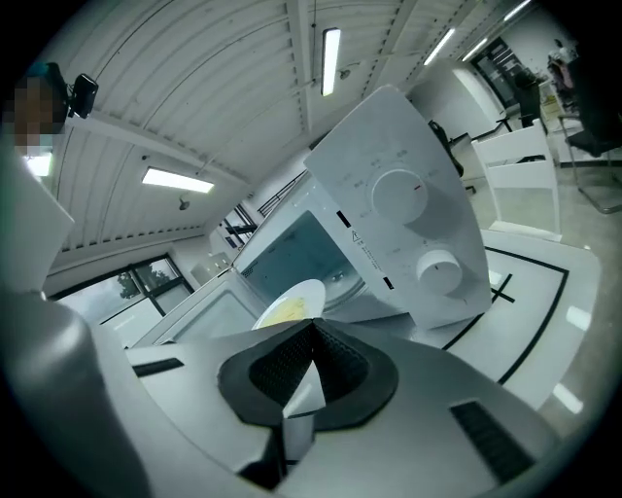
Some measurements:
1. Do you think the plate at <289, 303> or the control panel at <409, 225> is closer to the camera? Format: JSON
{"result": "control panel"}
